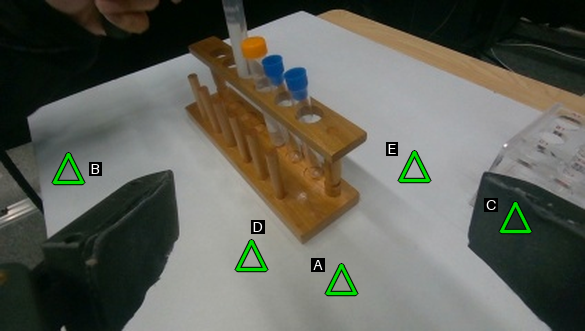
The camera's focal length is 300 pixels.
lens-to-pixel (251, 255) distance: 0.25 meters.
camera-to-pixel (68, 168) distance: 0.35 meters.
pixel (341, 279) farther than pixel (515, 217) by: 0.16 meters.
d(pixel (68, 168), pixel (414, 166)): 0.39 meters.
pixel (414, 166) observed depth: 0.30 meters.
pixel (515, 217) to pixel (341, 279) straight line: 0.18 meters.
